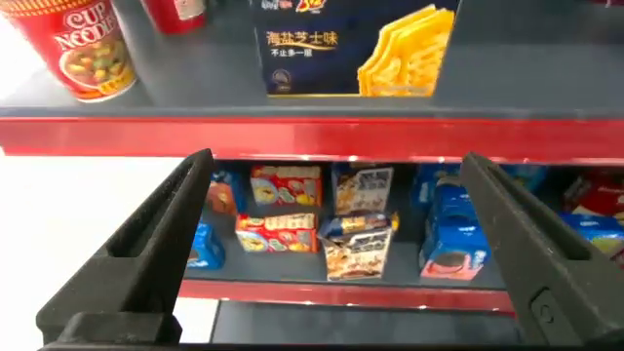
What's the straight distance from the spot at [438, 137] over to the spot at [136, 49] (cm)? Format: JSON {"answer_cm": 36.1}
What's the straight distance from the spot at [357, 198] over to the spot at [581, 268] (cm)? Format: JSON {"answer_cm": 56.3}
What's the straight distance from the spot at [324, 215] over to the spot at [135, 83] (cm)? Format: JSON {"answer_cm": 44.4}
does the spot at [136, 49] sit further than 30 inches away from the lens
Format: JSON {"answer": false}
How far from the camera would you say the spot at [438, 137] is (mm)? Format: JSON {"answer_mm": 292}
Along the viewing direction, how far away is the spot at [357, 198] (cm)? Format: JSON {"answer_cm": 63.6}
